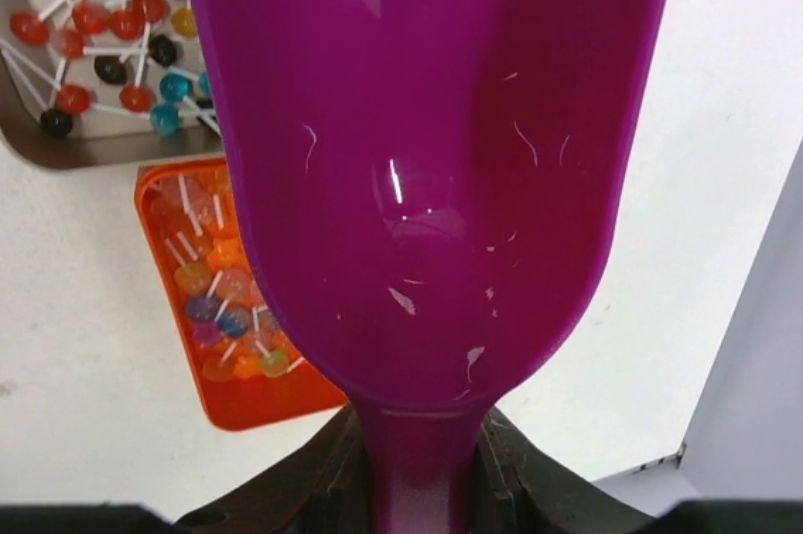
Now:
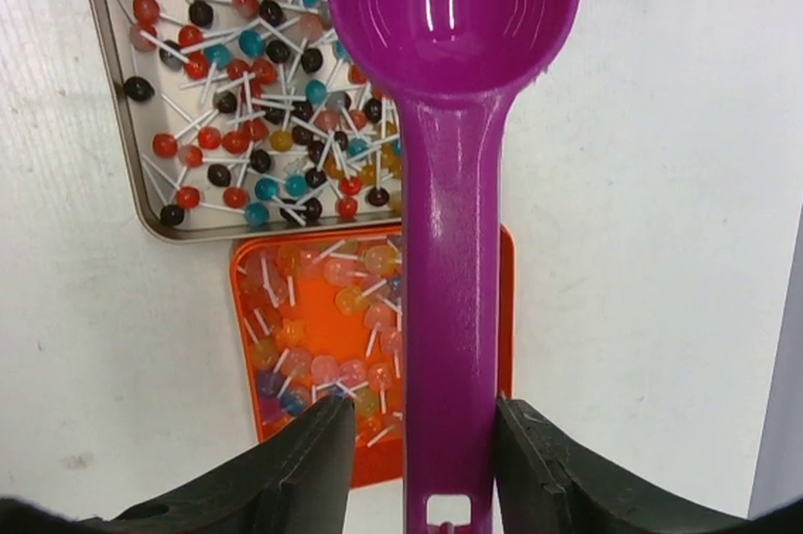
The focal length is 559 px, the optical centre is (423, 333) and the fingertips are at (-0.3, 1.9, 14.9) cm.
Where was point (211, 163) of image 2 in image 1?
[96, 54]
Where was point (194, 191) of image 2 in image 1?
[80, 91]
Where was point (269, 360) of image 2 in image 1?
[201, 284]
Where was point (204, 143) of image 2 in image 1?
[82, 26]
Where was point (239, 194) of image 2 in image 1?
[140, 95]
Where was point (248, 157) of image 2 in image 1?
[145, 46]
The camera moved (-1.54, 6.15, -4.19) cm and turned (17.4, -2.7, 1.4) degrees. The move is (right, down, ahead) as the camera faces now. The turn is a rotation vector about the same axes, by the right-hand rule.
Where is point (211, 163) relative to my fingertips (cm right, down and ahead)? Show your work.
Match in image 1: (96, 54)
Lens distortion: small
Corrected for the turn = (96, 54) rotated by (-17.4, 2.7, -1.4) degrees = (154, 254)
Shift in y = 254 − 163 = 91 px
Pixels from centre = 254 − 333 = -79 px
Depth = (focal length × move down − pixels from centre × move ahead) ÷ shift = (559 × 6.15 − (-79) × (-4.19)) ÷ 91 = (3437.85 − 331.01) ÷ 91 = 3106.84 ÷ 91 = 34.1 cm
Right of the camera ≈ -13.1 cm
Down from the camera ≈ -10.5 cm
From the fingertips = (right, down, depth) − fingertips = (-13.1, -10.5, 34.1) − (-0.3, 1.9, 14.9) = (-12.8, -12.4, 19.2) cm
Between the fingers? no
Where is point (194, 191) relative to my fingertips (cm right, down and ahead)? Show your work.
Match in image 1: (80, 91)
Lens distortion: small
Corrected for the turn = (80, 91) rotated by (-17.4, 2.7, -1.4) degrees = (136, 285)
Shift in y = 285 − 191 = 94 px
Pixels from centre = 285 − 333 = -48 px
Depth = (focal length × move down − pixels from centre × move ahead) ÷ shift = (559 × 6.15 − (-48) × (-4.19)) ÷ 94 = (3437.85 − 201.12) ÷ 94 = 3236.73 ÷ 94 = 34.4 cm
Right of the camera ≈ -14.3 cm
Down from the camera ≈ -8.8 cm
From the fingertips = (right, down, depth) − fingertips = (-14.3, -8.8, 34.4) − (-0.3, 1.9, 14.9) = (-14.0, -10.7, 19.5) cm
Between the fingers? no
